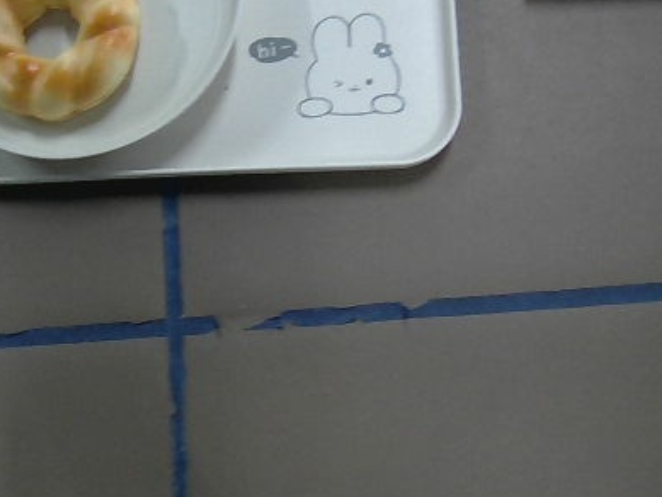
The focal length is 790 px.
the spot at (51, 227) depth estimate: 44.5 cm
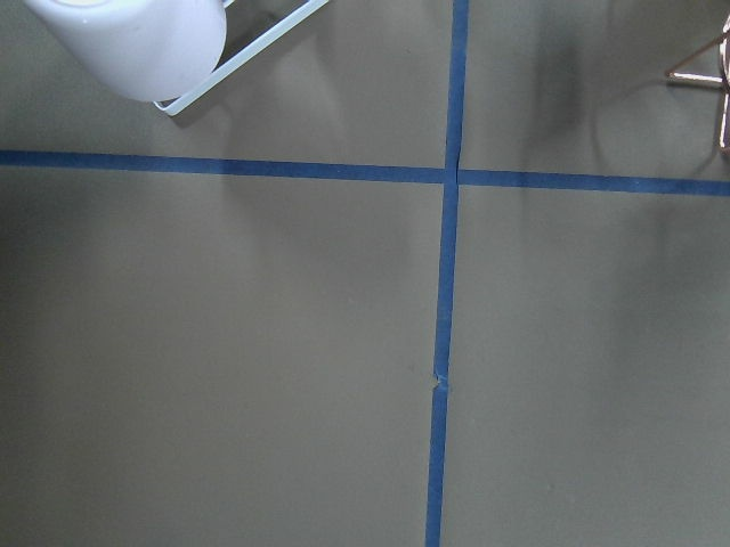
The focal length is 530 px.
the spot at (407, 136) depth estimate: 34.2 cm
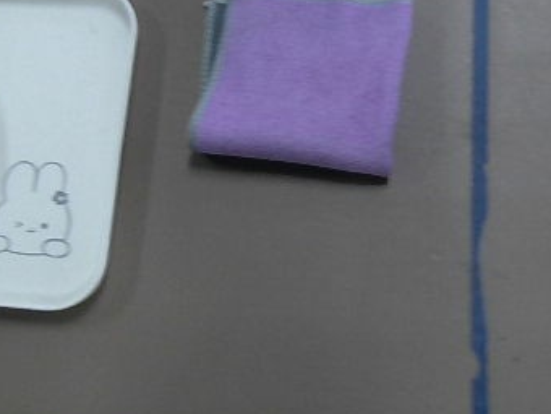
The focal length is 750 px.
the spot at (34, 289) depth estimate: 48.5 cm
